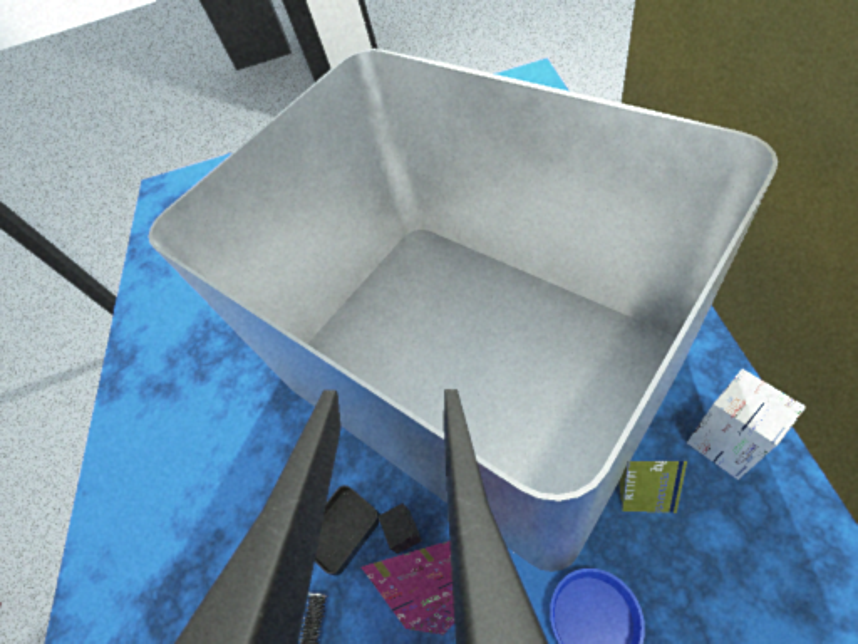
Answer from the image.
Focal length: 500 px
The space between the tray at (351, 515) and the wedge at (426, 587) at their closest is 6.1 cm.
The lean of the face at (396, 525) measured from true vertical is 90°.
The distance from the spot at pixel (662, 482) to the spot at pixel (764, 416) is 9.9 cm.
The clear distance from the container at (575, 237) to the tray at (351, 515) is 4.5 cm.
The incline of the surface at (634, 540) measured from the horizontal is 0°.
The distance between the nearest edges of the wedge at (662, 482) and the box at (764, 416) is 4.3 cm.
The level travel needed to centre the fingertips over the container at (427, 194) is 21.8 cm.
